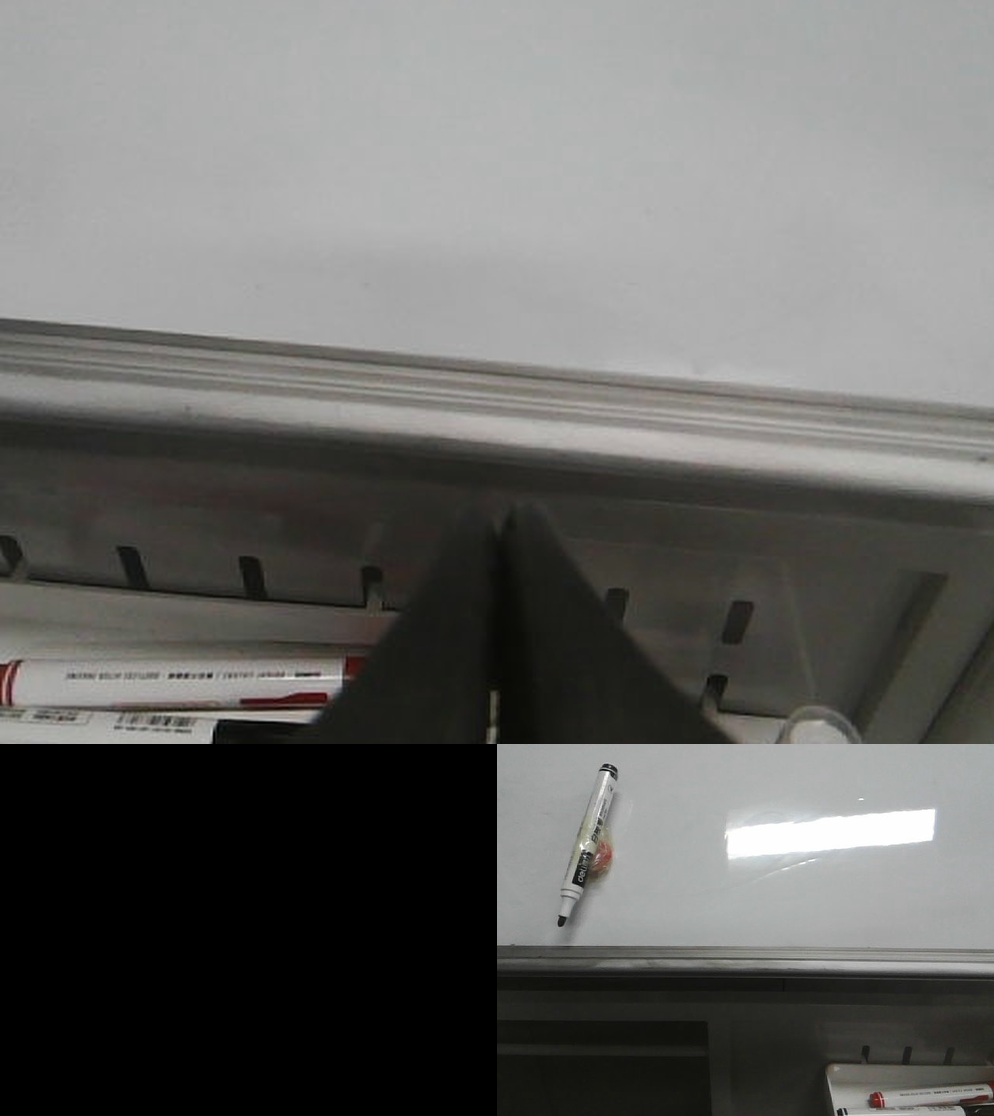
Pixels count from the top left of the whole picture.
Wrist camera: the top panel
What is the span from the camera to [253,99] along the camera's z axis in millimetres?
196

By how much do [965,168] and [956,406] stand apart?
5.0cm

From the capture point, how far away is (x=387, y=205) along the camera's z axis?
0.194 meters

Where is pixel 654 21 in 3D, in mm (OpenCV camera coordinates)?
(34, -75, 195)

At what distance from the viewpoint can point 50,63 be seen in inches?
7.81

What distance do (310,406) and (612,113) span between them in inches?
3.46

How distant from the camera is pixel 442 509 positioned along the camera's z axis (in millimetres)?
261

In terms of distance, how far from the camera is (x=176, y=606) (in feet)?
1.059

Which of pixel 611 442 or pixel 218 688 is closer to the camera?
pixel 611 442

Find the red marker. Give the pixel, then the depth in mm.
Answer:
(181,678), 309 mm

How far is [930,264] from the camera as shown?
0.190 m

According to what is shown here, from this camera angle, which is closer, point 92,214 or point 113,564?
point 92,214

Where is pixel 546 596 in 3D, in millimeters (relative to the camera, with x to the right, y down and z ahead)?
(5, 21, 90)

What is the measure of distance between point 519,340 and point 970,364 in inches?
3.58

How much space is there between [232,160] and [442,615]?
13.8 centimetres

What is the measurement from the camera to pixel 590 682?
76mm

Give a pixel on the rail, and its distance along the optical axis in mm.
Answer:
(466, 403), 190 mm

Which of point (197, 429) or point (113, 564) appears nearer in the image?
point (197, 429)

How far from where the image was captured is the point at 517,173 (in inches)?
7.62
